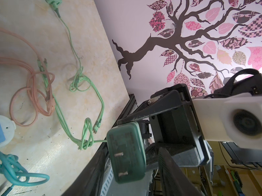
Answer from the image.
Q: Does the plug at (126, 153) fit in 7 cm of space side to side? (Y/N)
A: Y
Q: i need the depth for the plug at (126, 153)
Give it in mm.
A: Approximately 90 mm
